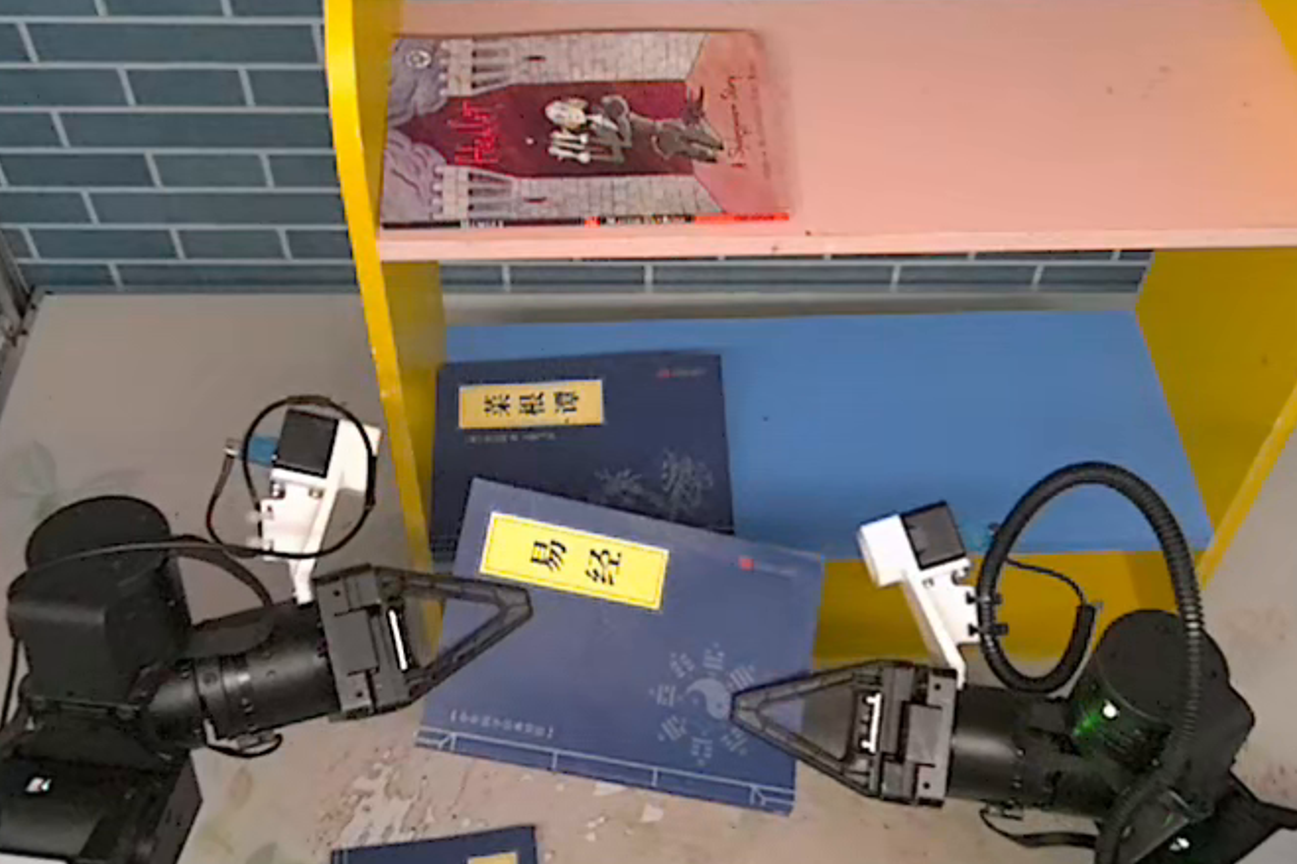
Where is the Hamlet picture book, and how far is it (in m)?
(530, 128), 0.738 m
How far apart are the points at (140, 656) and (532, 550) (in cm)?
19.4
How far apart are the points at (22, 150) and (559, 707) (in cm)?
75.0
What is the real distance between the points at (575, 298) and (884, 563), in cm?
61.5
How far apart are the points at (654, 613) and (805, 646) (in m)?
0.079
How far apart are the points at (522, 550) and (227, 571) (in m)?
0.153
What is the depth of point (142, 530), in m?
0.604
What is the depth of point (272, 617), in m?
0.661
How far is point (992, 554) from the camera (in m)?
0.725
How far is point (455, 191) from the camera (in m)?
0.708
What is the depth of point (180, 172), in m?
1.186
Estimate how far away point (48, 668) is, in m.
0.582
